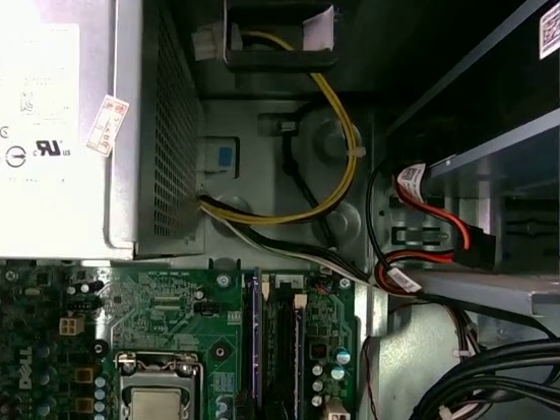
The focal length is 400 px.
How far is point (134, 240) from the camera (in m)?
0.104
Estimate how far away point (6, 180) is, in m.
0.105
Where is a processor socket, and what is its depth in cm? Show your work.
Position in the image: (161, 383)
Opposite edges: (121, 401), (201, 398)
Size in the image = √((201 − 121)² + (401 − 398)²) = 80 px
Real size ≈ 4.8 cm
Depth = focal length × real size ÷ size in the image = 400 × 4.8 ÷ 80 = 24.0 cm
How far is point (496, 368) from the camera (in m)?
0.178
